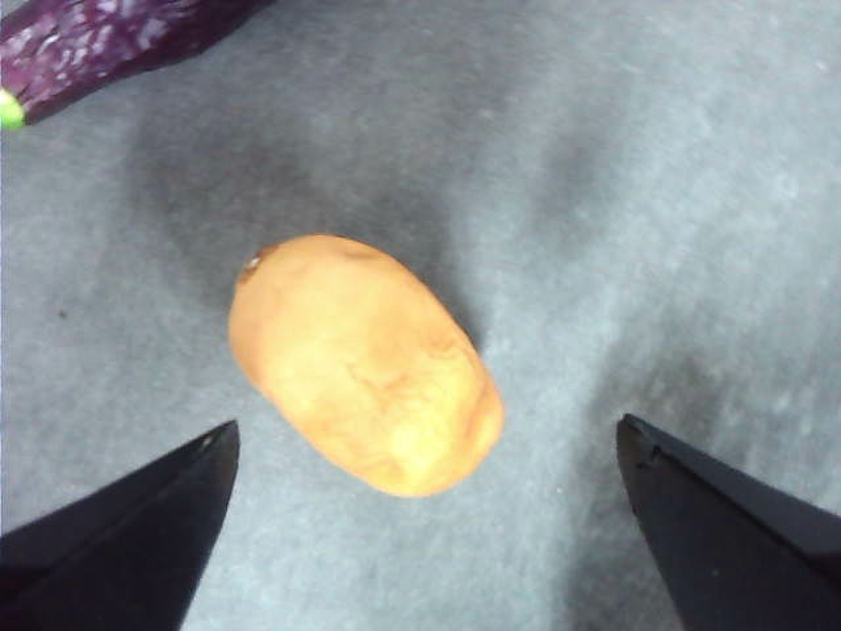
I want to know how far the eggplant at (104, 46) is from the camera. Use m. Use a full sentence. The eggplant at (104, 46) has a depth from the camera of 0.152 m.
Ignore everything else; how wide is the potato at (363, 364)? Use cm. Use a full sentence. A grasp on the potato at (363, 364) requires a jaw opening of about 5.5 cm.
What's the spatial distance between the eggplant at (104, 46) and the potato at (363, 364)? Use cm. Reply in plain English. Straight-line distance, the eggplant at (104, 46) to the potato at (363, 364): 10.4 cm.
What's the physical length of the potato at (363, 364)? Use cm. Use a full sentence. The estimate for the length of the potato at (363, 364) is 9.1 cm.
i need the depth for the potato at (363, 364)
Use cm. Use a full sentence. The potato at (363, 364) has a depth from the camera of 15.8 cm.
